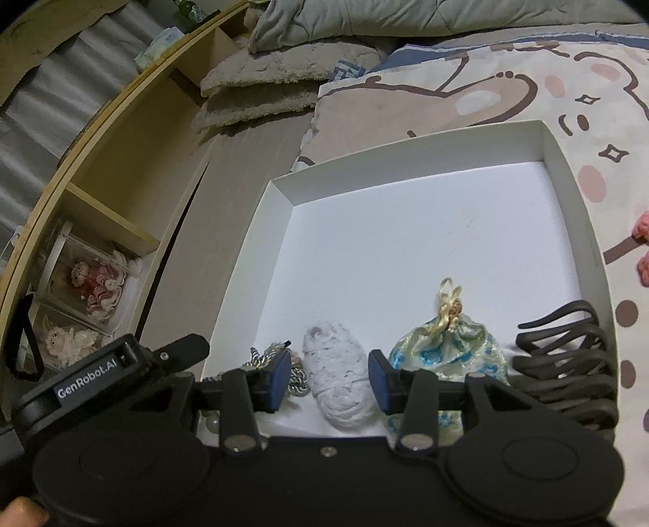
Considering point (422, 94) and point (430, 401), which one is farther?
point (422, 94)

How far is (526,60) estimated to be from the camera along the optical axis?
0.269 meters

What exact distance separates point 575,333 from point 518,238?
110 millimetres

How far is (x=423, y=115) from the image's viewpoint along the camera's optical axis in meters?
0.352

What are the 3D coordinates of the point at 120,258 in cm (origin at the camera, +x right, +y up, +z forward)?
(-46.9, 5.6, 56.1)

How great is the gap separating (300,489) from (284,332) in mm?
257

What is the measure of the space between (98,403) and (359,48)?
2.242ft

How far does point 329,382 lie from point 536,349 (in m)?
0.136

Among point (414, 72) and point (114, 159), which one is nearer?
point (414, 72)

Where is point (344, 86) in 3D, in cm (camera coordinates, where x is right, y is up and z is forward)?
(2.4, 32.5, 42.9)

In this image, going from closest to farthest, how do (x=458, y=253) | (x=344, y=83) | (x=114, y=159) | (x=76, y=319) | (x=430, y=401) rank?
(x=430, y=401) → (x=458, y=253) → (x=344, y=83) → (x=76, y=319) → (x=114, y=159)

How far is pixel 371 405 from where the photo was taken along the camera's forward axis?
193 millimetres

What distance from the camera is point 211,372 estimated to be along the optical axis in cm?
26.3

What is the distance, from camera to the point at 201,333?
39.9 centimetres

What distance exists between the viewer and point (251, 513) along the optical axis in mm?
38

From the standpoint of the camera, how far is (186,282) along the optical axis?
483 mm

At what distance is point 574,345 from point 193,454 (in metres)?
0.201

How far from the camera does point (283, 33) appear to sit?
0.446 m

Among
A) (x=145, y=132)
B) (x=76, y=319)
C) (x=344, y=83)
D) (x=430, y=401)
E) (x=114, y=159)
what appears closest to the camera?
(x=430, y=401)

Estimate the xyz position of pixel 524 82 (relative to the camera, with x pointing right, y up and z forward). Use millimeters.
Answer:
(250, 258, 266)

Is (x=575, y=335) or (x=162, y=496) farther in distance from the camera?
(x=575, y=335)

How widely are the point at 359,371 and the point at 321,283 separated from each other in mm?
119

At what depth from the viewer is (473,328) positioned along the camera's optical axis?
17.7 cm
